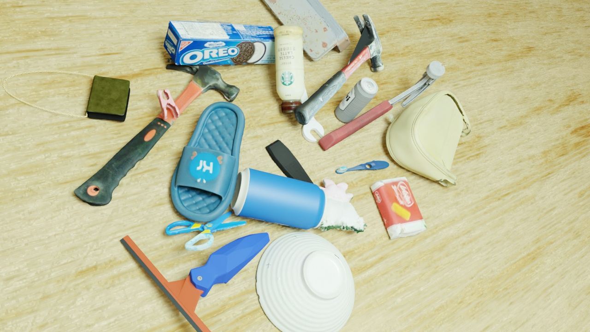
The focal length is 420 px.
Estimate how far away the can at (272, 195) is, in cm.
70.0
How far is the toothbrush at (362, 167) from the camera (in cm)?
84.8
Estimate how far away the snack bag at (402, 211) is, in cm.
82.2
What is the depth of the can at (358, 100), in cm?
85.7
